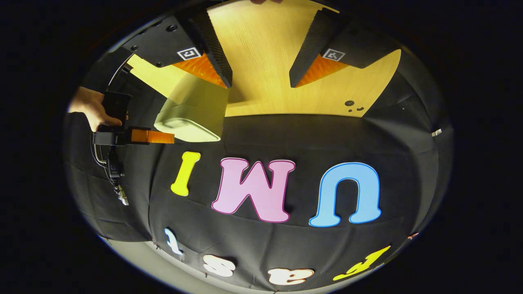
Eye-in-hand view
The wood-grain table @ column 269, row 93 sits 53.5 cm from the camera.
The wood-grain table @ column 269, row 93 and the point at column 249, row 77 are 12.9 cm apart.
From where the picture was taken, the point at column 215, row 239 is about 44.5 cm away.
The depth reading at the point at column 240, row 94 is 55.2 cm.
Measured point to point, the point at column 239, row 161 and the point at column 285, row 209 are 30.8 cm apart.
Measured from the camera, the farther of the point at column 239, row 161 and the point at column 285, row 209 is the point at column 239, row 161.
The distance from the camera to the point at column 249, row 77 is 44.2 cm.
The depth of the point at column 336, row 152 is 50.8 cm.
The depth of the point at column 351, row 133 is 53.1 cm.
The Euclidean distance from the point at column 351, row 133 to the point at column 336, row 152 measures 15.3 cm.
